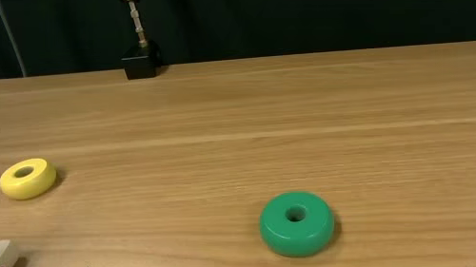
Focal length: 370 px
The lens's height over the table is 22.7 centimeters.
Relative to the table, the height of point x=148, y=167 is 0.0 centimeters.
